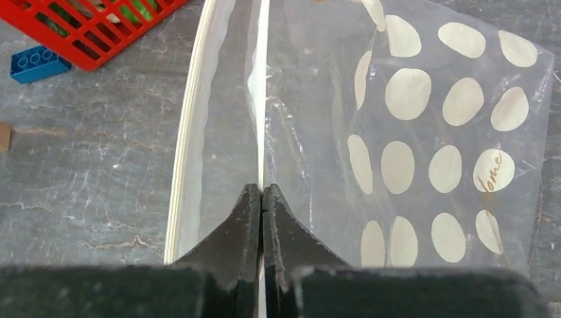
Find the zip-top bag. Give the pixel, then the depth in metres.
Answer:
(435,107), 0.360 metres

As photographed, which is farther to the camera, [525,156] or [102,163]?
[102,163]

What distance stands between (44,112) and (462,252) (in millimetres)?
444

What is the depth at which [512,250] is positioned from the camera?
0.318 metres

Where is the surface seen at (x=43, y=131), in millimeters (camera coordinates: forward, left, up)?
(441, 263, 31)

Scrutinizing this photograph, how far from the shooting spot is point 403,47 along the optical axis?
38.1 cm

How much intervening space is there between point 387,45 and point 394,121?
3.09 inches

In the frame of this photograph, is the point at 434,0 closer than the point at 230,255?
No

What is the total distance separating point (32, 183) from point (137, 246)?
0.148 m

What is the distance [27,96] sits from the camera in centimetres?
46.2

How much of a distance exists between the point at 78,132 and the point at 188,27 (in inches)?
6.50

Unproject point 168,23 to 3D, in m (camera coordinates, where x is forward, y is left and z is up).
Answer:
(0.458, 0.128, 0.156)

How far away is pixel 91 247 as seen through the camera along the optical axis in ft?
1.256

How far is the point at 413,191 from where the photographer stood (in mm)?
340

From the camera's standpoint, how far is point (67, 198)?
1.332 ft

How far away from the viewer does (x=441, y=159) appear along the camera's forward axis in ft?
1.143

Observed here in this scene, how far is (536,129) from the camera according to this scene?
13.50 inches

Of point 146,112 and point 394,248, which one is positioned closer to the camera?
point 394,248
